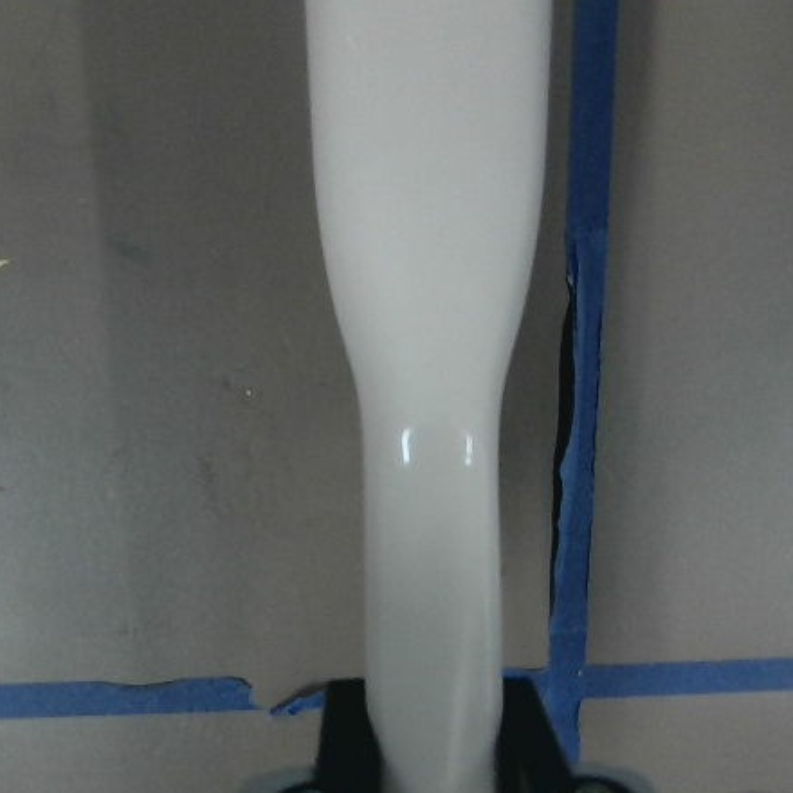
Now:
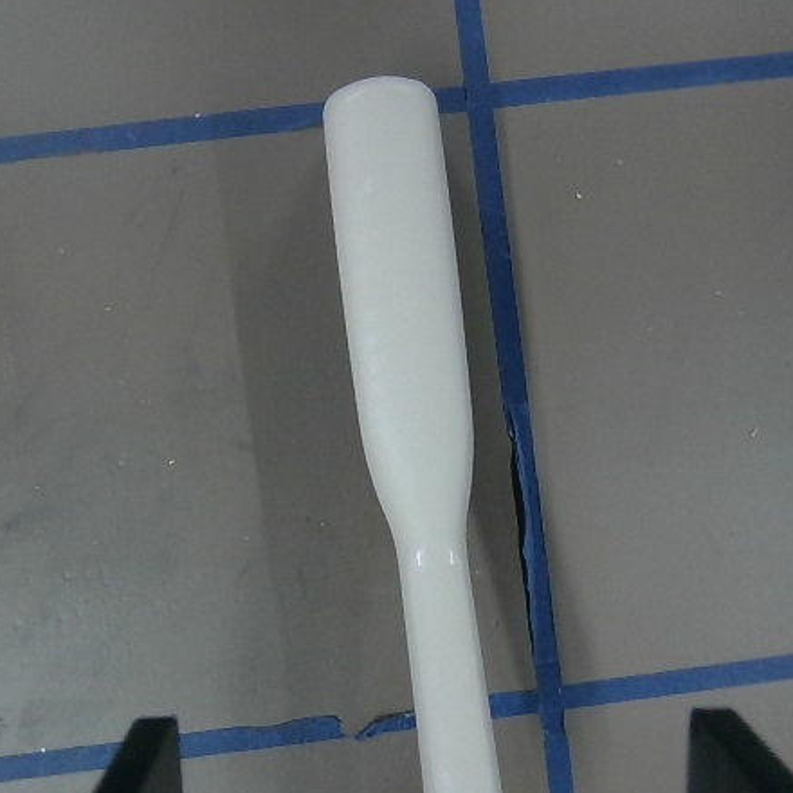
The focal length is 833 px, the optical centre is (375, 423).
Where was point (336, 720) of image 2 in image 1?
[244, 684]
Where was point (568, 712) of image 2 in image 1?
[587, 703]
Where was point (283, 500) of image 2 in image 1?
[188, 347]
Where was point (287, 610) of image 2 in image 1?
[182, 519]
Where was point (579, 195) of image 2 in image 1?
out of view
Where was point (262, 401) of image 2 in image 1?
[163, 174]
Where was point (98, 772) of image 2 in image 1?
out of view
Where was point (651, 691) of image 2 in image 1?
[712, 685]
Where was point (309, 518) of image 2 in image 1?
[227, 380]
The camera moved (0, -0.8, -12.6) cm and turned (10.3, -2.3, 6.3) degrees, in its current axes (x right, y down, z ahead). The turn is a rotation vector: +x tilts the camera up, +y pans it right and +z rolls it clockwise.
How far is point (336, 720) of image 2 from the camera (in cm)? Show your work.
Match in image 1: (244, 684)
Lens distortion: small
Corrected for the turn = (244, 684) rotated by (-10.3, 2.3, -6.3) degrees = (309, 871)
Disparity in y = 871 - 720 = 151 px
Pixels from centre = 871 - 423 = 448 px
Depth = (focal length * move down - pixels from centre * move ahead) / disparity = (833 * (-0.8) - 448 * (-12.6)) / 151 = (-666.4 - (-5644.8)) / 151 = 4978.4 / 151 = 33.0 cm
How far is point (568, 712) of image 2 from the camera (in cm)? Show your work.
Match in image 1: (587, 703)
Lens distortion: small
Corrected for the turn = (587, 703) rotated by (-10.3, 2.3, -6.3) degrees = (683, 857)
Disparity in y = 857 - 712 = 145 px
Pixels from centre = 857 - 423 = 434 px
Depth = (focal length * move down - pixels from centre * move ahead) / disparity = (833 * (-0.8) - 434 * (-12.6)) / 145 = (-666.4 - (-5468.4)) / 145 = 4802 / 145 = 33.1 cm
